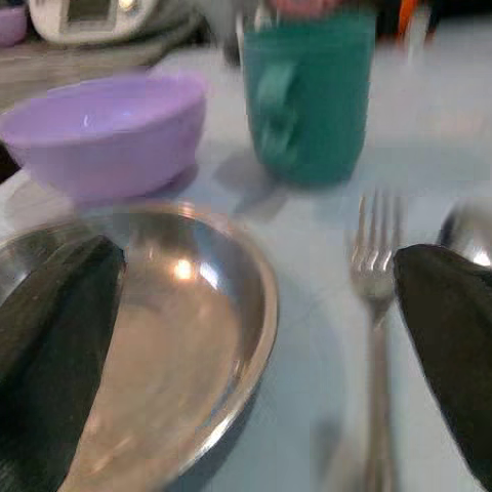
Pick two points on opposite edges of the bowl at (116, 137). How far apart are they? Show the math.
True size ≈ 12.1 cm
Edge pixels: (12, 157), (203, 121)
Size in the image = √((203 − 12)² + (157 − 121)²) = 194 px
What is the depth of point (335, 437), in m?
0.14
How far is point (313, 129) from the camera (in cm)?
23.7
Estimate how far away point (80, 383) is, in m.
0.07
